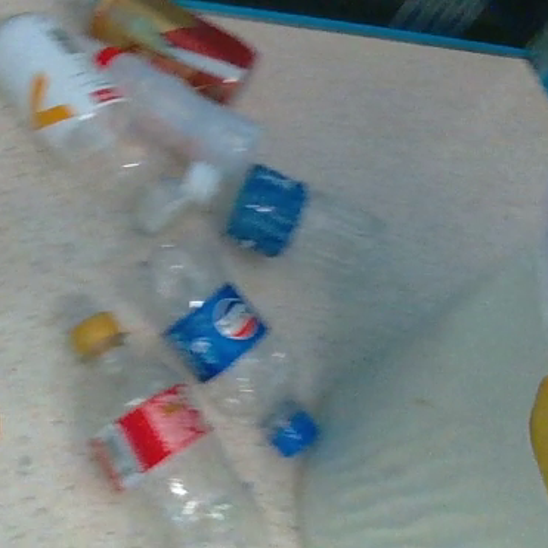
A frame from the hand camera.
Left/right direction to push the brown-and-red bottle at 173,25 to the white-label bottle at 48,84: left.
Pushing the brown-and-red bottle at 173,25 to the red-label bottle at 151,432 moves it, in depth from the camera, closer
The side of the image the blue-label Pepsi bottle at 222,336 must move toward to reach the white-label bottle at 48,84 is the left.
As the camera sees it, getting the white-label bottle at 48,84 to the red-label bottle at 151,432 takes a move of 9.1 centimetres to the right, 20.2 centimetres down and 10.1 centimetres back.
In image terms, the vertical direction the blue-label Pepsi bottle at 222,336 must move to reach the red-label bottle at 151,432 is down.
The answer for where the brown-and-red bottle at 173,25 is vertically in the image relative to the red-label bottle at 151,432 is up.
